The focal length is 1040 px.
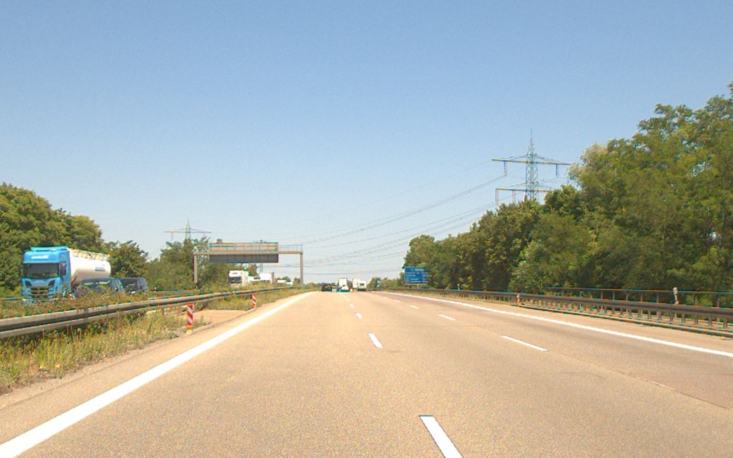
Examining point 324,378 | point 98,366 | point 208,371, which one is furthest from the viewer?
point 98,366

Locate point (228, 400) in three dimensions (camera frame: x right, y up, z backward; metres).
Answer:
(-1.71, -2.03, -12.87)

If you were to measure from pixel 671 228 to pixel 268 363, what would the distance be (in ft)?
150

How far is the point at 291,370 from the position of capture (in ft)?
56.0

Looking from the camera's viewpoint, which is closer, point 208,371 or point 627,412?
point 627,412

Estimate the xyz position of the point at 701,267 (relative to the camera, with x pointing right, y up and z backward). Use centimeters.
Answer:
(1772, -194, -5474)

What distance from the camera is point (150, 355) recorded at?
20104 millimetres

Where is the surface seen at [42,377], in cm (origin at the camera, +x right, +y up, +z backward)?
(-489, -213, -1578)

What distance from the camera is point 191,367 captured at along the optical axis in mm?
17504

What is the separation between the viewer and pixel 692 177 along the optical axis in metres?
57.7

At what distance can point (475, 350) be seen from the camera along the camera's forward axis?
73.3 ft

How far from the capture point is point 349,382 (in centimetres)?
1523

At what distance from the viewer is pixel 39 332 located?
1931 centimetres

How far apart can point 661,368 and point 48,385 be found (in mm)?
10354

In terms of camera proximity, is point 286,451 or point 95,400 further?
point 95,400

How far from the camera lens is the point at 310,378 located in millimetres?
15685

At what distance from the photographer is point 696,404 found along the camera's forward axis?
12948 millimetres

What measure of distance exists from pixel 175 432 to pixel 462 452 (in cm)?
299

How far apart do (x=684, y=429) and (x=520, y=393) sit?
3542mm

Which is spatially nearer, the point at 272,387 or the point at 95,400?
the point at 95,400

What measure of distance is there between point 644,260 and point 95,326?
4012cm

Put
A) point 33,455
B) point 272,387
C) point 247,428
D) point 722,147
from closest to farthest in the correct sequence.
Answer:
point 33,455
point 247,428
point 272,387
point 722,147

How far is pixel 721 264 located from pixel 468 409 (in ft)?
156
